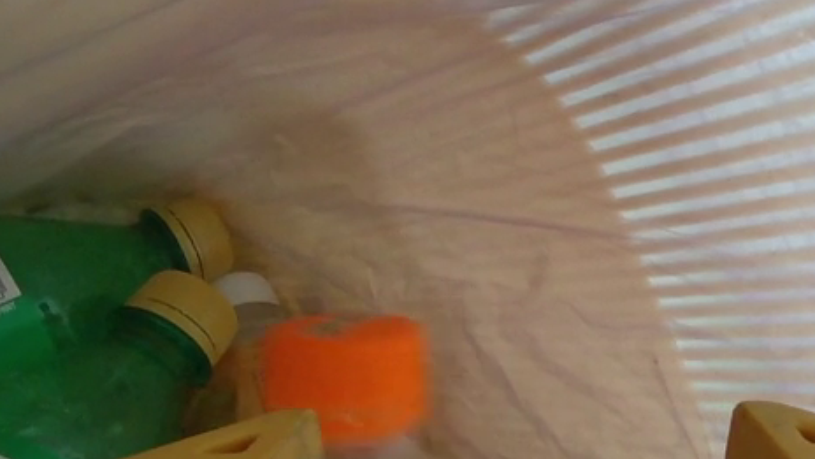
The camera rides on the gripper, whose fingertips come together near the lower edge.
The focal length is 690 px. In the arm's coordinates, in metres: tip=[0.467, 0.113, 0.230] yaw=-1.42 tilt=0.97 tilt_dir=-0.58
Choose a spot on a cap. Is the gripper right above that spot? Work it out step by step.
Cap: pixel (180, 298)
Going straight down, the gripper lands at: (186, 390)
Gap right in the image: about -0.002 m
Gap up in the image: about 0.026 m
Image right, in the arm's axes = (cos(yaw), sin(yaw)) = (cos(-1.42), sin(-1.42)) = (0.150, -0.989)
Image up, in the arm's axes = (-sin(yaw), cos(yaw)) = (0.989, 0.150)
Move = gap right * image right + gap up * image up = -0.002 * (0.150, -0.989) + 0.026 * (0.989, 0.150) = (0.025, 0.006) m
Goal = tip + move = (0.467, 0.113) + (0.025, 0.006) = (0.492, 0.119) m
Distance to move = sqrt(0.025^2 + 0.006^2) = 0.026 m
Lined up (within 0.02 m)? 0.026 >= 0.02, so no
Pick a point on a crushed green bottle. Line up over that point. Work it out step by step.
Crushed green bottle: pixel (106, 403)
Going straight down, the gripper lands at: (186, 390)
Gap right in the image: about -0.021 m
Gap up in the image: about -0.002 m
Image right, in the arm's axes = (cos(yaw), sin(yaw)) = (cos(-1.42), sin(-1.42)) = (0.150, -0.989)
Image up, in the arm's axes = (-sin(yaw), cos(yaw)) = (0.989, 0.150)
Move = gap right * image right + gap up * image up = -0.021 * (0.150, -0.989) + (-0.002) * (0.989, 0.150) = (-0.005, 0.020) m
Goal = tip + move = (0.467, 0.113) + (-0.005, 0.020) = (0.462, 0.133) m
Distance to move = sqrt((-0.005)^2 + 0.020^2) = 0.021 m
Lined up before the move (within 0.02 m)? 0.021 >= 0.02, so no
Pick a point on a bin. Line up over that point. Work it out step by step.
Bin: pixel (656, 78)
Going straight down, the gripper lands at: (186, 390)
Gap right in the image: about 0.031 m
Gap up in the image: about 0.059 m
Image right, in the arm's axes = (cos(yaw), sin(yaw)) = (cos(-1.42), sin(-1.42)) = (0.150, -0.989)
Image up, in the arm's axes = (-sin(yaw), cos(yaw)) = (0.989, 0.150)
Move = gap right * image right + gap up * image up = 0.031 * (0.150, -0.989) + 0.059 * (0.989, 0.150) = (0.063, -0.022) m
Goal = tip + move = (0.467, 0.113) + (0.063, -0.022) = (0.530, 0.091) m
Distance to move = sqrt(0.063^2 + (-0.022)^2) = 0.067 m
Lined up before the move (within 0.02 m)? 0.067 >= 0.02, so no
